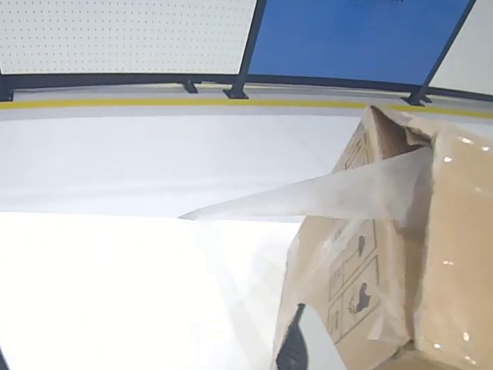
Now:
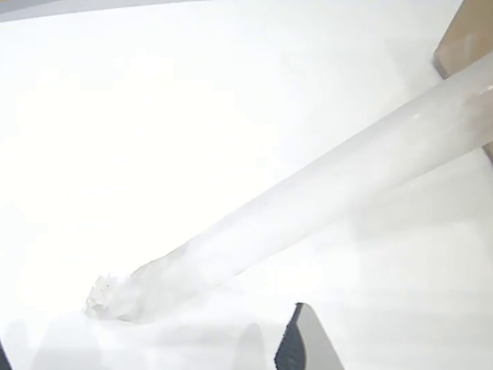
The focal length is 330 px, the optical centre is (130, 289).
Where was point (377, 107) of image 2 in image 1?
[243, 326]
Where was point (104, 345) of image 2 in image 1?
out of view
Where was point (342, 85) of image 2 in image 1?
[221, 305]
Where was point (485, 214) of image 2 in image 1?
out of view
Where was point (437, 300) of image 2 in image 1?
out of view
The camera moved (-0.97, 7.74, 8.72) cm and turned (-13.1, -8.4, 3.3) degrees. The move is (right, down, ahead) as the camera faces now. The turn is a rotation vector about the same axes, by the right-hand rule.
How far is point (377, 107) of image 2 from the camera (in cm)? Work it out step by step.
Match in image 1: (243, 326)
Lens distortion: too large to triangulate
Estimated depth ~ 20.6 cm
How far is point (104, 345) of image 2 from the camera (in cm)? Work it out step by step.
Match in image 1: out of view, so can't triangulate
Estimated depth ~ 16.0 cm
